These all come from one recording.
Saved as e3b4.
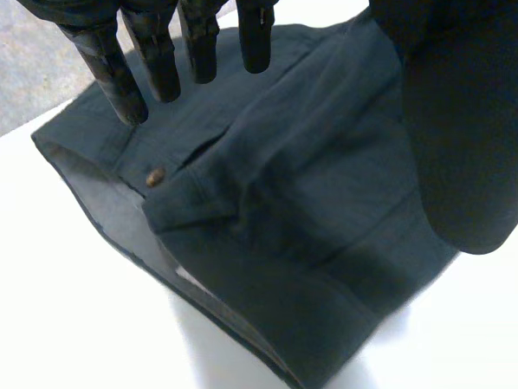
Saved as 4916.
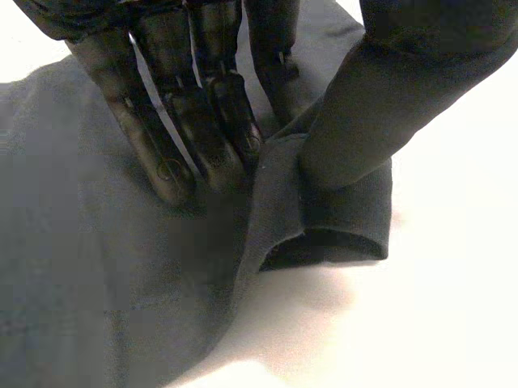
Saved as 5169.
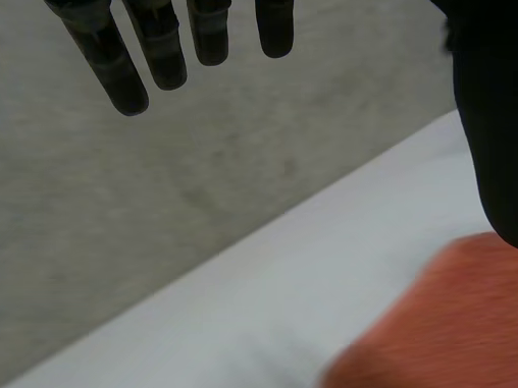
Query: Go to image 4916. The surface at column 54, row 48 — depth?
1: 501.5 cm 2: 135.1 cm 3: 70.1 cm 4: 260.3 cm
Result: 3
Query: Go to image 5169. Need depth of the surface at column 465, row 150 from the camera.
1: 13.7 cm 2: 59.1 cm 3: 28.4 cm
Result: 2
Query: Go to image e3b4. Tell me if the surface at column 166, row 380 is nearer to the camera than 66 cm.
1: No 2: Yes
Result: 2
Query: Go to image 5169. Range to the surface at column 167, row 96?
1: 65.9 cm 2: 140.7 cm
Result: 1
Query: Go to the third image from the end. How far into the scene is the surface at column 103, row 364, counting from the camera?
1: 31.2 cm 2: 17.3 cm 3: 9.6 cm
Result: 1
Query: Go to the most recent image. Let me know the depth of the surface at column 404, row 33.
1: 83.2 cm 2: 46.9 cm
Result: 1
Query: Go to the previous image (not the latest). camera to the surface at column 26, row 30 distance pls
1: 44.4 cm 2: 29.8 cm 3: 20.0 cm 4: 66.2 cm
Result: 4
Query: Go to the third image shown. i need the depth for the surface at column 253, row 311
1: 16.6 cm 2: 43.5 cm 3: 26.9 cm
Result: 2
